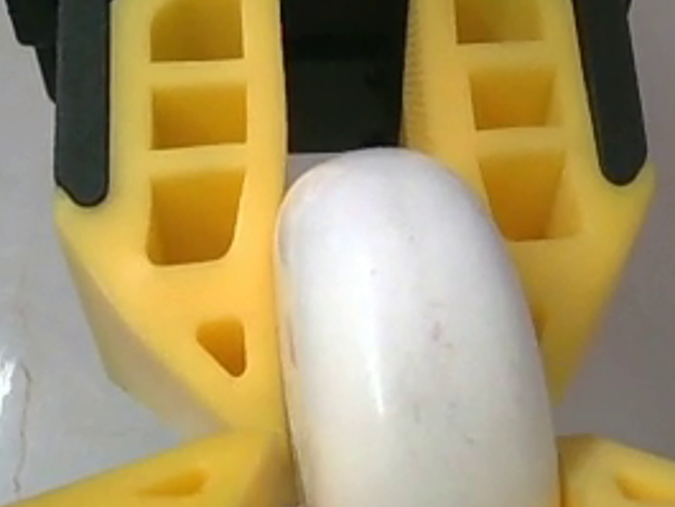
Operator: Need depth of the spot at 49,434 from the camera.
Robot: 30.4 centimetres
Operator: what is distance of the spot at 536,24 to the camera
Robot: 11.9 centimetres
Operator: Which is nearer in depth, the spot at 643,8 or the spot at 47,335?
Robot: the spot at 47,335
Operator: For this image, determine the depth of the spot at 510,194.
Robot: 11.5 centimetres
